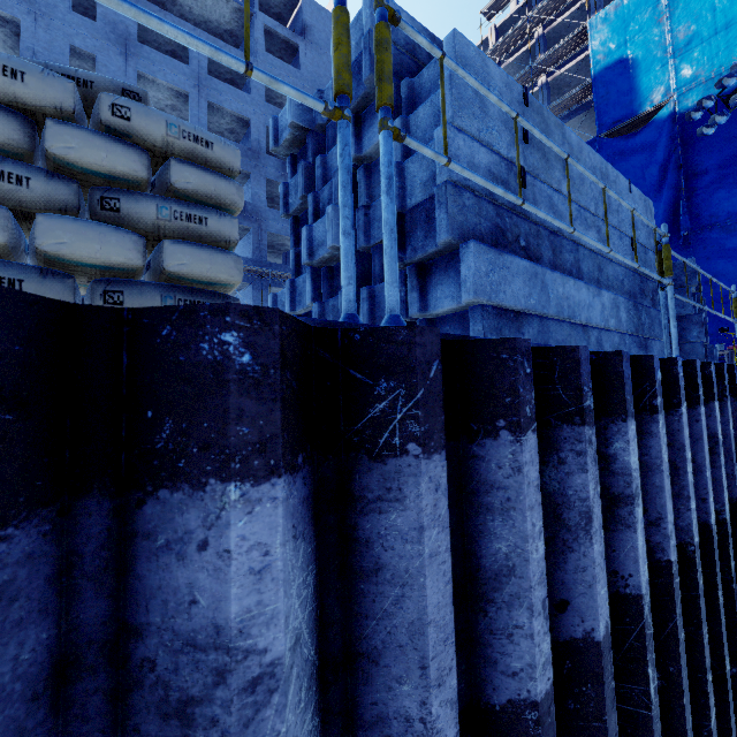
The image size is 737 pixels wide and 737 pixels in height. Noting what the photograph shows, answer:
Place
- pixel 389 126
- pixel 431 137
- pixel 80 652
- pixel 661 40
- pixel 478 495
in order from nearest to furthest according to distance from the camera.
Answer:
pixel 80 652
pixel 478 495
pixel 389 126
pixel 431 137
pixel 661 40

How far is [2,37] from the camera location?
2041 cm

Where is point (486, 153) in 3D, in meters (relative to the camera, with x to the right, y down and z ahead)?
(0.82, -1.49, 2.56)

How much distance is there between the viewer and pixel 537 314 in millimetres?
2795

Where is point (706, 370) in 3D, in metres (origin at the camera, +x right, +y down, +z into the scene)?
(2.87, 0.01, 3.13)

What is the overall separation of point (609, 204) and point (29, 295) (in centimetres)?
479

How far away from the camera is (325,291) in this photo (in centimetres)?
374

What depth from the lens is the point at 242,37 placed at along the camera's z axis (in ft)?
95.3

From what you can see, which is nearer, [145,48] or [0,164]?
[0,164]

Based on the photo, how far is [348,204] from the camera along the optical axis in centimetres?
131

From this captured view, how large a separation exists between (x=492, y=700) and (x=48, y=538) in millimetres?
1413

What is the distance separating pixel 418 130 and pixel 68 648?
3.14 meters

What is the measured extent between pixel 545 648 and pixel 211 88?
3270 cm

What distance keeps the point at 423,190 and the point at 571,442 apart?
188 centimetres

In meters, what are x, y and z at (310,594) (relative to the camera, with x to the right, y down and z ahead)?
(-0.14, 0.54, 0.88)

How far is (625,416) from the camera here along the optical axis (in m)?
1.90

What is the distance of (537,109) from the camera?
3115 mm

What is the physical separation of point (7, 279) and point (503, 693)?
2236 millimetres

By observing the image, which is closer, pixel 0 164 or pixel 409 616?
pixel 409 616

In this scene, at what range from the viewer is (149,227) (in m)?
1.63

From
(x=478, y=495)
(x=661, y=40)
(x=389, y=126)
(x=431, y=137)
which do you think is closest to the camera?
(x=478, y=495)

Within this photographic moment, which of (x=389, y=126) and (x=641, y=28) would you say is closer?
(x=389, y=126)

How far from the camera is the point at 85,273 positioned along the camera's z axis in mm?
1521
